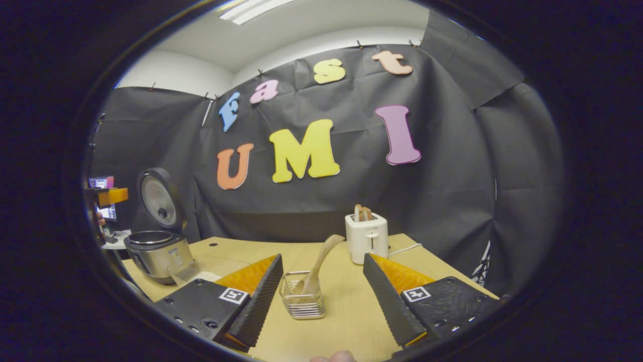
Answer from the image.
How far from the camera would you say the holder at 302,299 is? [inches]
9.1
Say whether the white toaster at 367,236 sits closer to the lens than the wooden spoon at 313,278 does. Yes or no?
no
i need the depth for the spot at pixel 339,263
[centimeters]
51.6
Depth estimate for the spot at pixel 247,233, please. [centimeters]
89.3
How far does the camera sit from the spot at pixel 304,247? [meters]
0.719
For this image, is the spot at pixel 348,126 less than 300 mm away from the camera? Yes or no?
no
